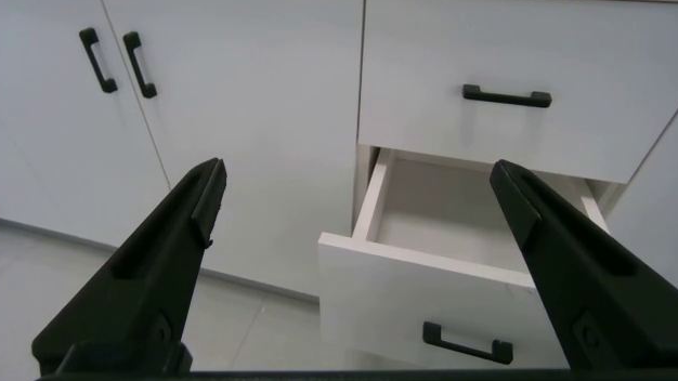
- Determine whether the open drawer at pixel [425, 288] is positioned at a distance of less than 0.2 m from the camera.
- no
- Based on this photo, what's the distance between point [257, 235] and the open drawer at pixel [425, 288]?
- ~0.439 m
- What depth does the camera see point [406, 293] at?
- ~0.405 m
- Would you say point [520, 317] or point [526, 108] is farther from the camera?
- point [526, 108]
